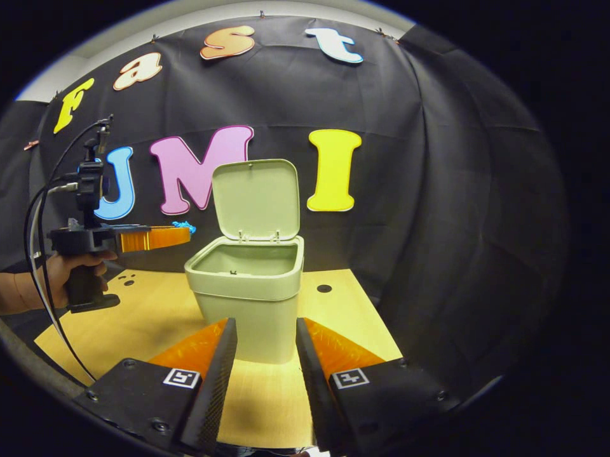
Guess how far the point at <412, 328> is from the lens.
roughly 65.1cm
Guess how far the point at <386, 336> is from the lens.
roughly 43.0cm
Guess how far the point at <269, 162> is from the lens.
roughly 39.9cm
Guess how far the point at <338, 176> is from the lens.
roughly 62.7cm
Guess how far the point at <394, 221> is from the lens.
roughly 73.3cm
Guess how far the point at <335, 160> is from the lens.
roughly 60.1cm
